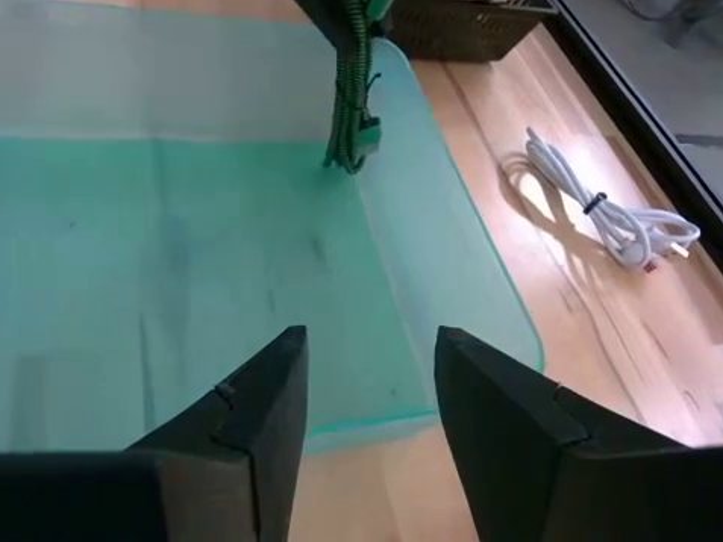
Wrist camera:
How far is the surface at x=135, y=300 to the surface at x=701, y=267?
34.6 centimetres
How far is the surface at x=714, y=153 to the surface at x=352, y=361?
257.6 centimetres
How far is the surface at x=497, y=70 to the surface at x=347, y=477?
33.3 centimetres
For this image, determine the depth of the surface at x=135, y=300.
20.3 centimetres
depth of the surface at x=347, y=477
19.4 centimetres
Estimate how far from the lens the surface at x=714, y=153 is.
221.6 centimetres
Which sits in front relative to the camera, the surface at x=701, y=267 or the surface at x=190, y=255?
the surface at x=190, y=255
